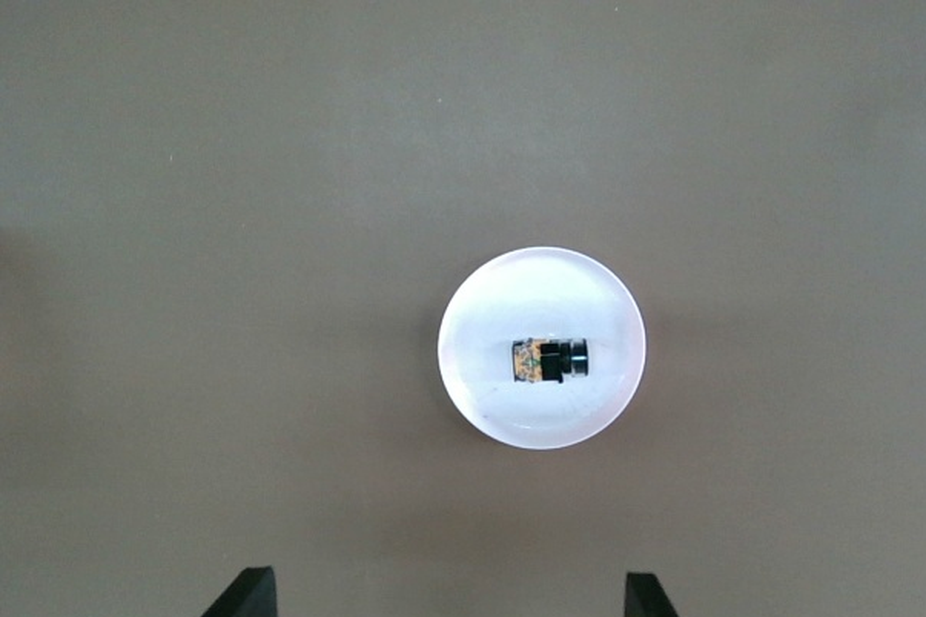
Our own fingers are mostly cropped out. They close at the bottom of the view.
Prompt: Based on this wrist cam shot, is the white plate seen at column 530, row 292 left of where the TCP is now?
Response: No.

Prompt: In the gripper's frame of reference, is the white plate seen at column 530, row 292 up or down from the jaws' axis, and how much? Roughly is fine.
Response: You'd move 9 centimetres up.

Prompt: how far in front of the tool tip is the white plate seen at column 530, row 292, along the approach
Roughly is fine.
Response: Close to 38 centimetres.

